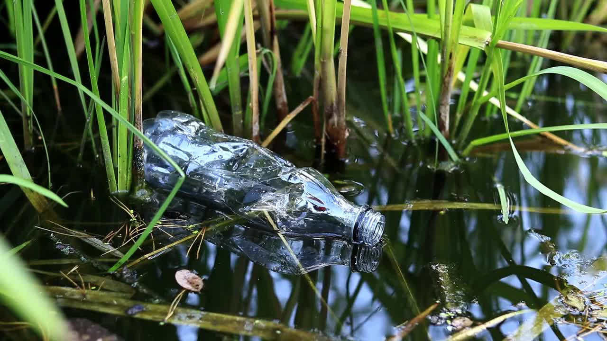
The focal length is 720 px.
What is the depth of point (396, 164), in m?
0.699
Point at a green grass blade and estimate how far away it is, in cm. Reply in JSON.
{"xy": [127, 116], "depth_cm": 57.1}
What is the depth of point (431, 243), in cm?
57.7
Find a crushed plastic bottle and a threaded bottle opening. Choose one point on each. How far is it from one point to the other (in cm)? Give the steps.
Crushed plastic bottle: at (252, 183), depth ≈ 59.8 cm
Threaded bottle opening: at (368, 226), depth ≈ 54.8 cm
Gap in the image plane ≈ 9.8 cm
Depth gap = 59.8 − 54.8 = 5.0 cm
Distance = √(gap in the image plane² + depth gap²) = √(9.8² + 5.0²) = 11.0 cm
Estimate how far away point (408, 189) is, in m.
0.655
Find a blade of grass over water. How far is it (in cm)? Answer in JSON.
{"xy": [179, 315], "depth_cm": 49.1}
